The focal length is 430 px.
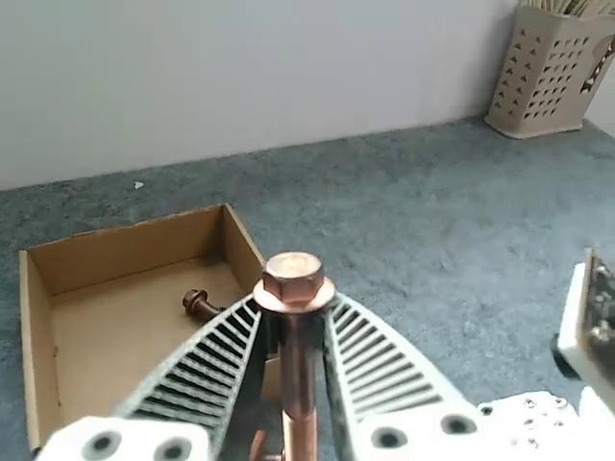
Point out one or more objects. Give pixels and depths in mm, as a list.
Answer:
- copper bolt (293,279): 110 mm

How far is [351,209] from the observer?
0.454m

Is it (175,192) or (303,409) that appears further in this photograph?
(175,192)

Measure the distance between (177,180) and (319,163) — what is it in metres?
0.165

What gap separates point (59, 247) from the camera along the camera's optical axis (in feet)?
1.025

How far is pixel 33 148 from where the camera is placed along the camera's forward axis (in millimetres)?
422

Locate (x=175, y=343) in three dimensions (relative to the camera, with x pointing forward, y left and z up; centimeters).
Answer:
(31.3, 9.5, -8.1)

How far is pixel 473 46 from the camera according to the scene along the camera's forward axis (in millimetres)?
570

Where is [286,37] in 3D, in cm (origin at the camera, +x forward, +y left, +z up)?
(45.9, 2.2, 20.3)

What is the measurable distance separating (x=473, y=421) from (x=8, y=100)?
1.500 ft

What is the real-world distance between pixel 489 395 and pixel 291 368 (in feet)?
0.794

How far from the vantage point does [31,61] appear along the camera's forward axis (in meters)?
0.378

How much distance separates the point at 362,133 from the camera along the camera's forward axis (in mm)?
582

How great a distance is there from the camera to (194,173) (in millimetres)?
481

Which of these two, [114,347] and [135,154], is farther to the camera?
[135,154]

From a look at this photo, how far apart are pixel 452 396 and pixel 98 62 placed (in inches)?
16.90

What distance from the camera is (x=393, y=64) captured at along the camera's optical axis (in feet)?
1.760

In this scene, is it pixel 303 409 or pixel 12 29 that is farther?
pixel 12 29
